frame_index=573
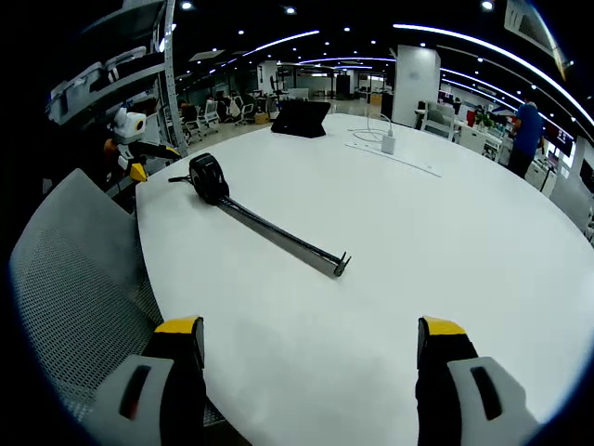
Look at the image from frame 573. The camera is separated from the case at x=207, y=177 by 30.1 centimetres.
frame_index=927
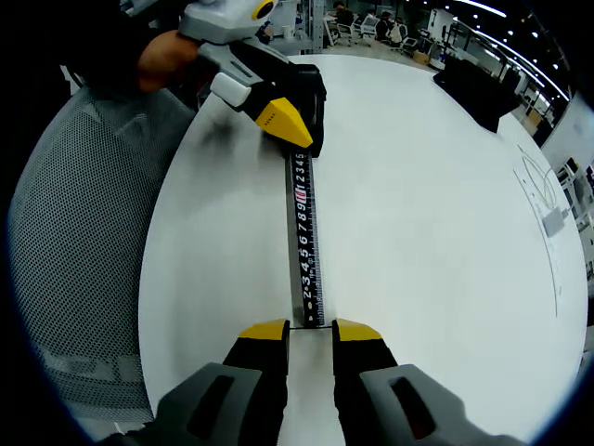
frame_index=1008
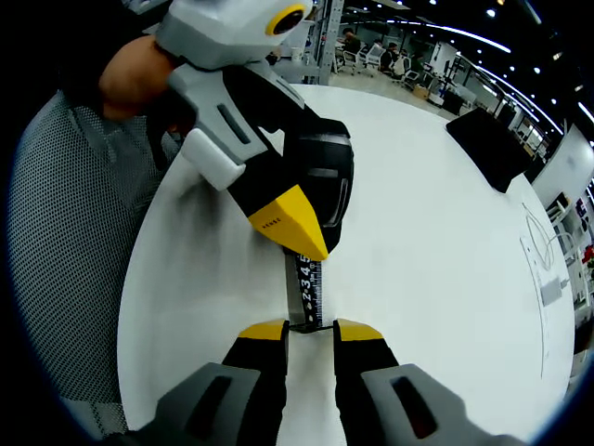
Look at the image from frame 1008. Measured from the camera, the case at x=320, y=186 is 10.6 centimetres away.
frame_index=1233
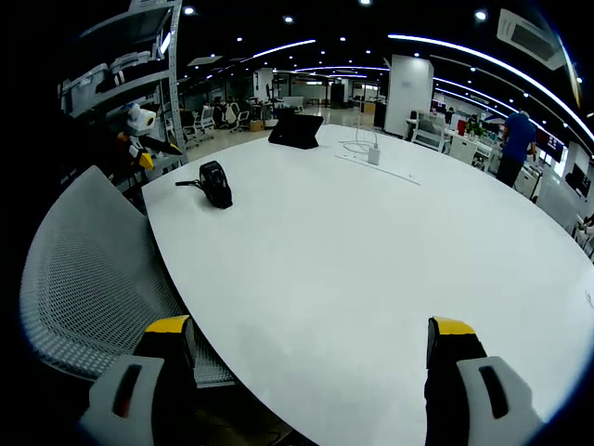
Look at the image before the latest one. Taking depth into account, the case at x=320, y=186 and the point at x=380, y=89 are 402.5 centimetres apart.
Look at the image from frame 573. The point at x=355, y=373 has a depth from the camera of 13.1 centimetres.
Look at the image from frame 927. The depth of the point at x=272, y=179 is 18.1 centimetres.
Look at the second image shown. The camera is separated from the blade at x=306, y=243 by 14.8 centimetres.
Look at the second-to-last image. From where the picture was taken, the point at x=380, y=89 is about 284.6 centimetres away.
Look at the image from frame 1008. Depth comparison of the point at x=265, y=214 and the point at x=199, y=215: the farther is the point at x=199, y=215.
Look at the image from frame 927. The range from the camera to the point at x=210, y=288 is 13.8 centimetres.
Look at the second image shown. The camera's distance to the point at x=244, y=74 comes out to 12.0 centimetres.
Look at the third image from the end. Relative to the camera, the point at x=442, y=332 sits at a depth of 11.5 centimetres.
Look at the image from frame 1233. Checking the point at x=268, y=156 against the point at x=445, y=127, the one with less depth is the point at x=268, y=156.
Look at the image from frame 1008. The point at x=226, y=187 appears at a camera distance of 9.0 centimetres.
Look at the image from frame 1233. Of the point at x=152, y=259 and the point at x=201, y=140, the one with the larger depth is the point at x=201, y=140.
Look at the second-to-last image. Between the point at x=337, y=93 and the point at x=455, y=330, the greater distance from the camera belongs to the point at x=337, y=93.
